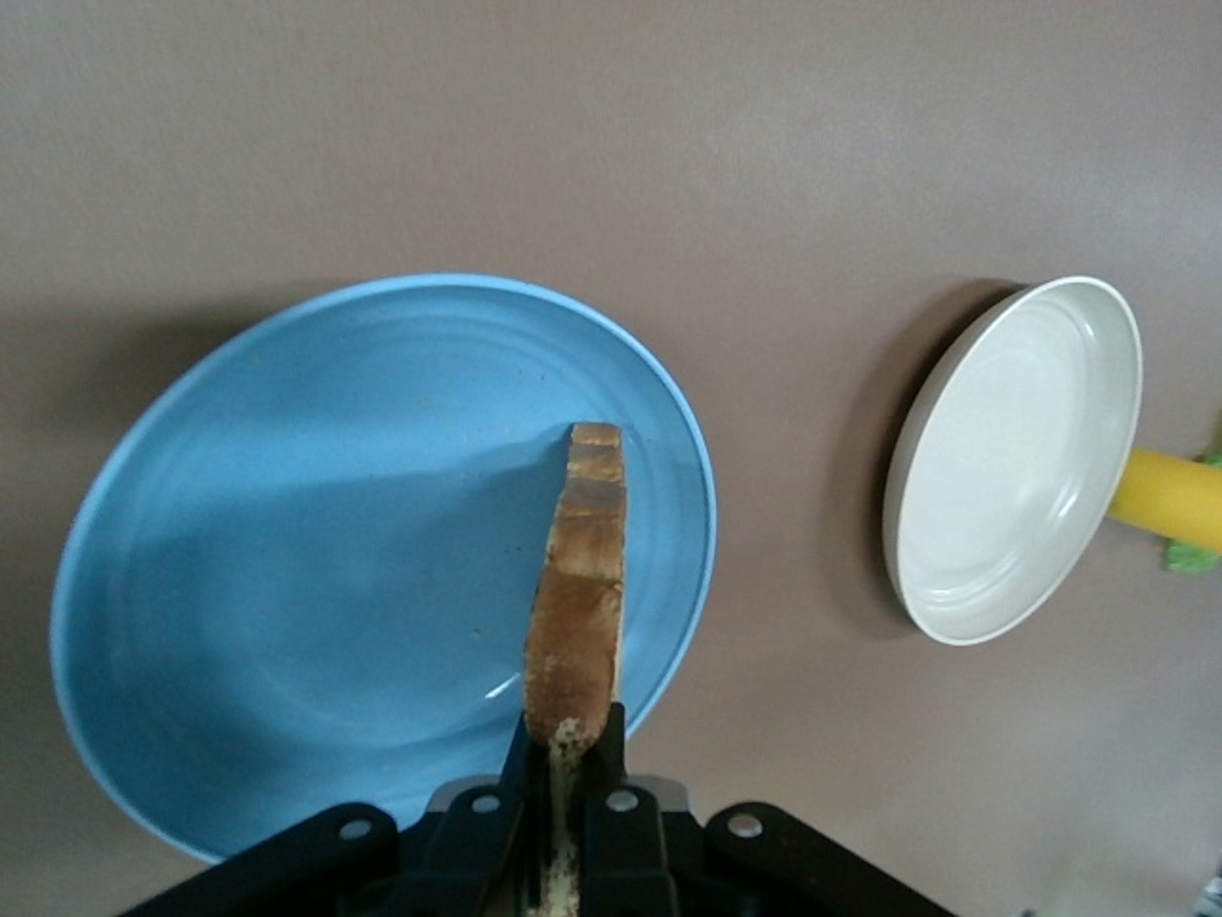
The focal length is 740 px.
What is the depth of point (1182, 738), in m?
0.759
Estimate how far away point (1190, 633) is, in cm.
66.4
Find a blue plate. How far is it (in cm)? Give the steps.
Pixel: (302, 554)
Edges: (58, 689), (693, 420)
Apparent size = √((693 − 58)² + (689 − 420)²) = 690 px
Real size ≈ 19.3 cm
Distance from the camera = focal length × real size ÷ apparent size = 740 × 19.3 ÷ 690 = 20.7 cm
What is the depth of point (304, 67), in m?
0.187
